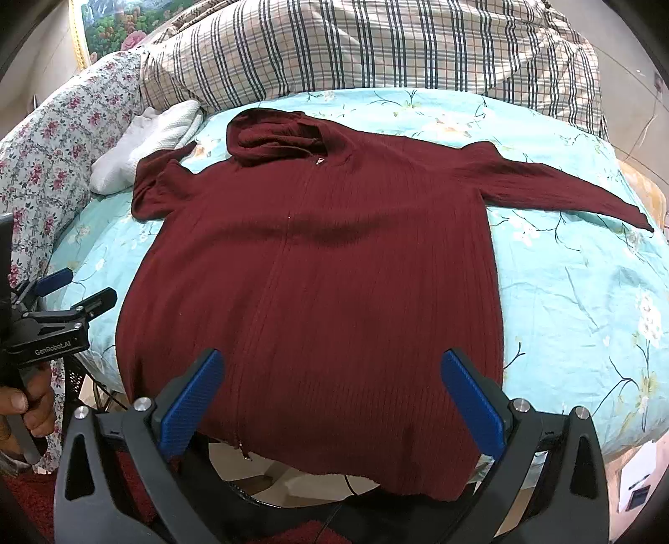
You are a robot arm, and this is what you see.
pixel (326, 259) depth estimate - 25 cm
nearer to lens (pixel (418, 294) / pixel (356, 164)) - Pixel (418, 294)
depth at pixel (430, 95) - 43 cm
